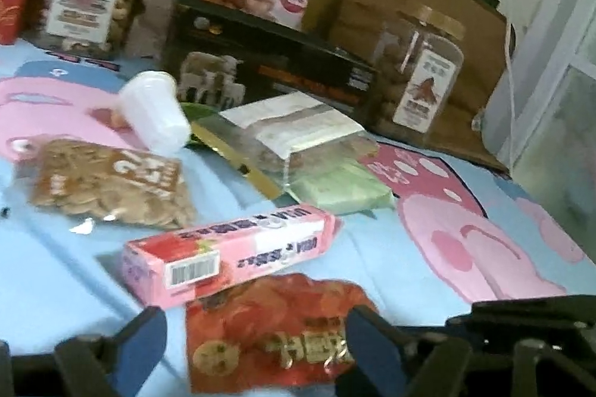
How much is the distance from the black box @ (227, 59) to the pink snack bag @ (171, 268)? Roughly is fine. Tell me briefly.
Roughly 240mm.
Give your best guess for how wide the pink snack bag @ (171, 268) is. Roughly is fine. Tell me briefly.
About 29mm, judging by the image.
Say which is more distant from the camera: the pink snack bag @ (171, 268) or the black box @ (227, 59). Tell me briefly.
The black box is deeper.
